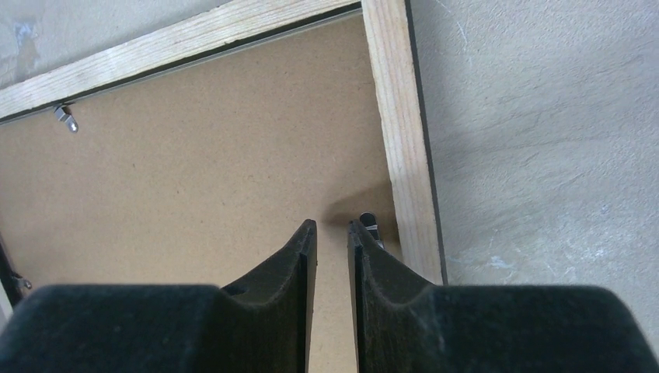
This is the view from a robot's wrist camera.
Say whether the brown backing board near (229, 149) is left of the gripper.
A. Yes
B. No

A

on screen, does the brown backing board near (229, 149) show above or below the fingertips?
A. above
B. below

A

